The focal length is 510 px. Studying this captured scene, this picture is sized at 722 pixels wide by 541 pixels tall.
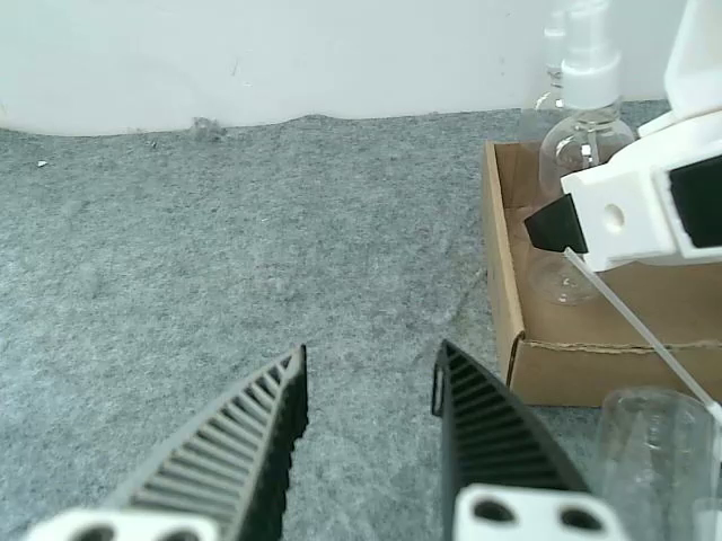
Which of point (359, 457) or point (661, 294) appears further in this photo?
point (661, 294)

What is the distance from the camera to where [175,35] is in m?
0.428

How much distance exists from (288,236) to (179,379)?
0.120 m

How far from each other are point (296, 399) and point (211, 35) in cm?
40.4

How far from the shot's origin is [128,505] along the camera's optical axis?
76mm

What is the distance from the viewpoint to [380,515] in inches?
8.33

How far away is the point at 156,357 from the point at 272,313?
0.068 meters

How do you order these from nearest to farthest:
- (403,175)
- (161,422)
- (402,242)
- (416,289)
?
(161,422) < (416,289) < (402,242) < (403,175)

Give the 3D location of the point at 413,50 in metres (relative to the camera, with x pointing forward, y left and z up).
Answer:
(0.421, -0.045, 0.184)

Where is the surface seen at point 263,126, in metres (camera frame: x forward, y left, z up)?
(0.471, 0.089, 0.135)

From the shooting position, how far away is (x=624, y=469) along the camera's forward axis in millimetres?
213

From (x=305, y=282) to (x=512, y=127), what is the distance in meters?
0.231

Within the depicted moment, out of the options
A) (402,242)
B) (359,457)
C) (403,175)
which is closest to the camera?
(359,457)

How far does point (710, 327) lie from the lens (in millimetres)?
258

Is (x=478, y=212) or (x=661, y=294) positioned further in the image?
(x=478, y=212)

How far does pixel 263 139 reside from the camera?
0.455 m

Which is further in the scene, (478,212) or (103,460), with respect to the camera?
(478,212)

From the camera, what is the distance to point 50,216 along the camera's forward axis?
40.1 centimetres

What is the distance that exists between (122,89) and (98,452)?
13.60 inches

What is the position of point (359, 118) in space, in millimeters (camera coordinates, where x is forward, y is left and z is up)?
(464, 0, 141)

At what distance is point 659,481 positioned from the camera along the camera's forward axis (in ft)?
0.681

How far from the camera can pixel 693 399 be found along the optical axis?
200 mm

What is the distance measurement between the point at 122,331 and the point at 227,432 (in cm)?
24.2
